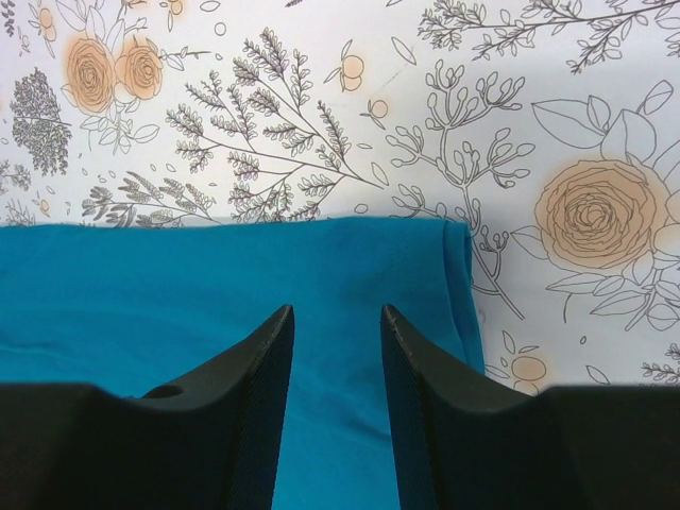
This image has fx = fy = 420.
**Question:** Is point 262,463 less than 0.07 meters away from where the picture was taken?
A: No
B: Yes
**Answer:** A

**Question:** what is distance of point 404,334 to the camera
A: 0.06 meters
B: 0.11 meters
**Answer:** B

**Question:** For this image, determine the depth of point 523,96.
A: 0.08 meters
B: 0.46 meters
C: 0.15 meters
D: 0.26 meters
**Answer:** C

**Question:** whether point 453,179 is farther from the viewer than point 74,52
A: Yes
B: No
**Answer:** B

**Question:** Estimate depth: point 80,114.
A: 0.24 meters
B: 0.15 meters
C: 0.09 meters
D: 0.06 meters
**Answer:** A

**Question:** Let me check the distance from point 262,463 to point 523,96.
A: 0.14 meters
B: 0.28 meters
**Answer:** A

